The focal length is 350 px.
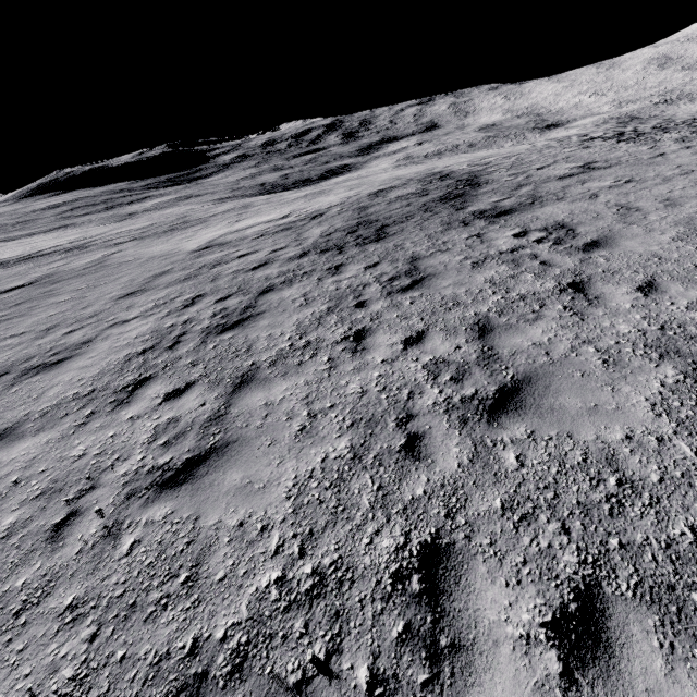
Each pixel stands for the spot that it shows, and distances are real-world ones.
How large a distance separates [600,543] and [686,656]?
731 mm

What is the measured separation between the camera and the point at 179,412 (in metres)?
5.43

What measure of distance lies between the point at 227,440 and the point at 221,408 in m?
0.76

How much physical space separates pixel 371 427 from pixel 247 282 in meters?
7.29

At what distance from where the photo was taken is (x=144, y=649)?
2.81 meters

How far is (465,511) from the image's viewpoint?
3291 millimetres

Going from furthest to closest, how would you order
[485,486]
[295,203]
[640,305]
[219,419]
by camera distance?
[295,203]
[640,305]
[219,419]
[485,486]

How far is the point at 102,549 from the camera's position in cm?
364

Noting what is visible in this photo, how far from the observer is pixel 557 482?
3363 millimetres

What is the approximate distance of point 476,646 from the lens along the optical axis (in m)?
2.47

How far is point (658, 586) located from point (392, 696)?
2.08 metres

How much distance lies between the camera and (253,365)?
20.4 ft

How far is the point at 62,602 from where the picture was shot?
3.25 meters

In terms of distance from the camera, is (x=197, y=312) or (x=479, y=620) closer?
(x=479, y=620)

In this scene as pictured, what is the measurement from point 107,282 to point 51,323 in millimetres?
3363

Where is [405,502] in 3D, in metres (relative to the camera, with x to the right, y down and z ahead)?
(0.57, 1.53, 3.47)

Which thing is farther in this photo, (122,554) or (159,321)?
(159,321)

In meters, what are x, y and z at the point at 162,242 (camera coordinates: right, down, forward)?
(-9.65, -5.52, 18.11)

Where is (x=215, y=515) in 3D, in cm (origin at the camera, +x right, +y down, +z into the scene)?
(-143, 179, 373)

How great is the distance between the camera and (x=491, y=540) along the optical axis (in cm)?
303

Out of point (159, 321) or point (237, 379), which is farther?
point (159, 321)

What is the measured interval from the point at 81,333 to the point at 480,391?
32.5 ft

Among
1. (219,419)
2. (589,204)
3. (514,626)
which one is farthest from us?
(589,204)
